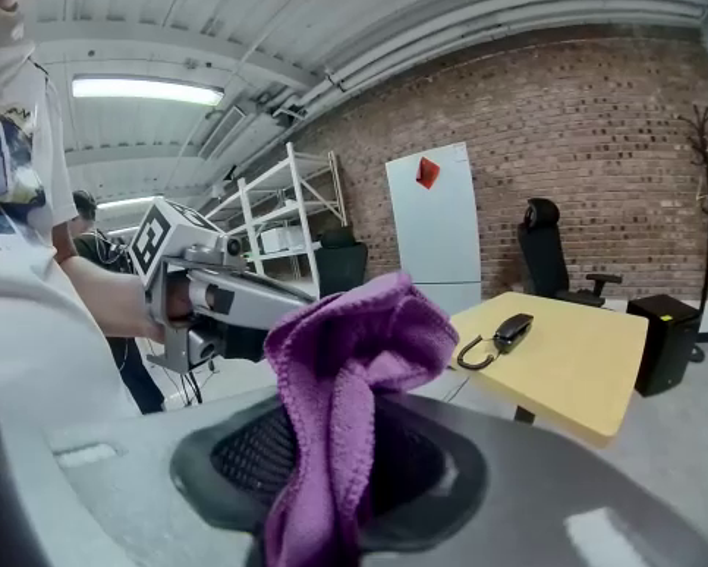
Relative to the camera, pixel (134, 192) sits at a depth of 111.7 inches.
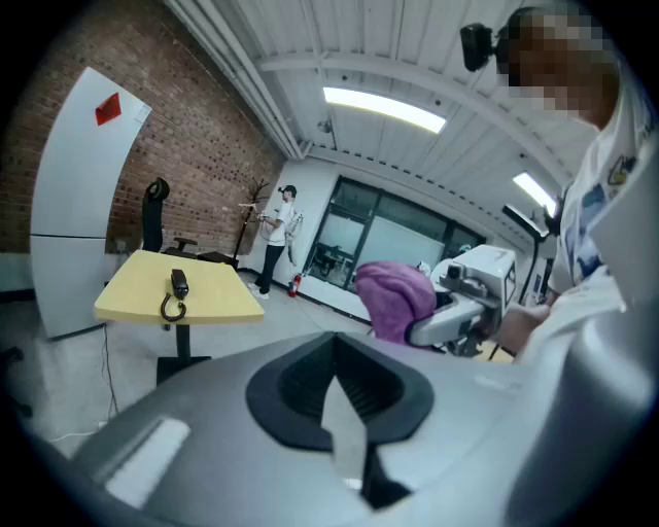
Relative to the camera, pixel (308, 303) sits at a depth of 109.1 inches.
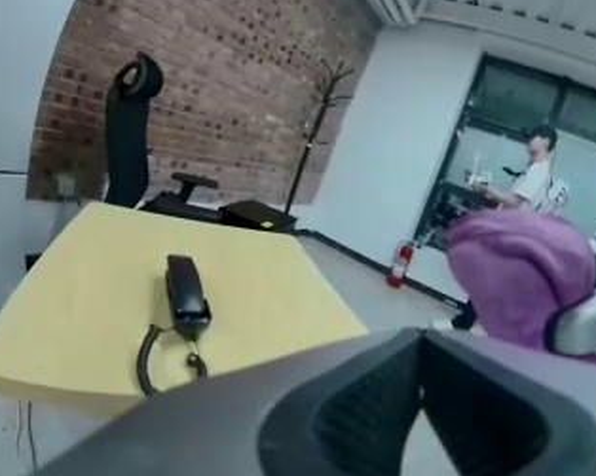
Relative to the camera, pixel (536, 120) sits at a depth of 73.8 inches.
